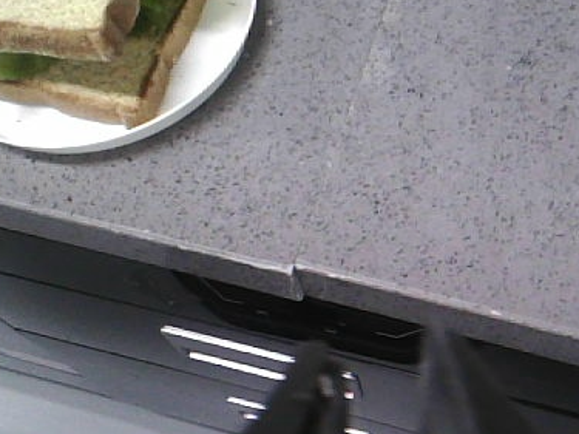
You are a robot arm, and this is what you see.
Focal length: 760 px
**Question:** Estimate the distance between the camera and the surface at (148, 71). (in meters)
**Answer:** 0.399 meters.

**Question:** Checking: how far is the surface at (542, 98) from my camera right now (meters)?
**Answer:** 0.383 meters.

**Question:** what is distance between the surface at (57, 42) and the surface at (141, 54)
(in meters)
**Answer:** 0.058 meters.

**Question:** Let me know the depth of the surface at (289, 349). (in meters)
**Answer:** 0.586 meters.

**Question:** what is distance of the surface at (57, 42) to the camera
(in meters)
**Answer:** 0.354 meters.

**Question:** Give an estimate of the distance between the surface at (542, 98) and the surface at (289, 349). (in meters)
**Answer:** 0.291 meters.

